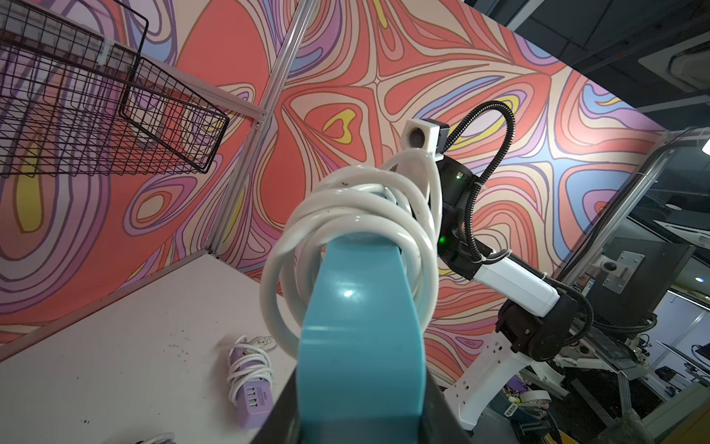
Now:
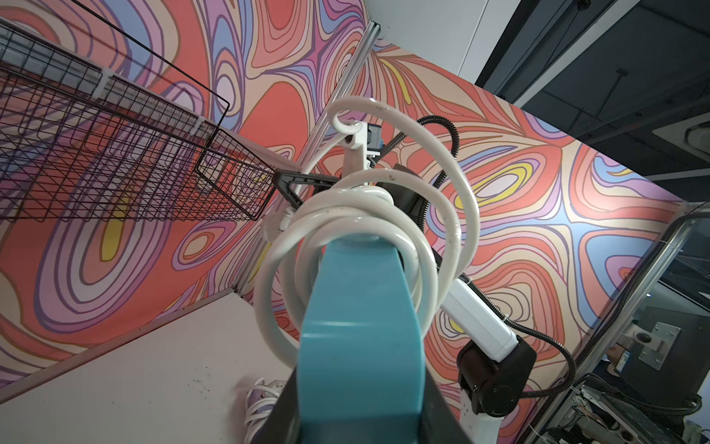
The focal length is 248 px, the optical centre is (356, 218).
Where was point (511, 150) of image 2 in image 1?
[498, 81]
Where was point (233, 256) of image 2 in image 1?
[200, 216]
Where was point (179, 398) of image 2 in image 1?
[154, 365]
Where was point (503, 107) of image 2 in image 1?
[491, 29]
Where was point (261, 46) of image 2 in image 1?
out of view
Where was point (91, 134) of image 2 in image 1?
out of view
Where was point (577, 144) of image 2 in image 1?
[567, 71]
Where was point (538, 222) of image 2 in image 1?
[521, 161]
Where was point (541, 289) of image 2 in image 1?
[519, 228]
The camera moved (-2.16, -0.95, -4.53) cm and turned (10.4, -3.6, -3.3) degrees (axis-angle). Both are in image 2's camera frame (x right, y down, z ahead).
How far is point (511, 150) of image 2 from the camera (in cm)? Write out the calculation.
In image 1: (498, 81)
Lens distortion: small, but non-square pixels can throw off triangulation
Depth ≈ 73.7 cm
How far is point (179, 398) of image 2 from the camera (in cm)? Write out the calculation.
In image 1: (154, 365)
Lens distortion: small, but non-square pixels can throw off triangulation
Depth ≈ 47.3 cm
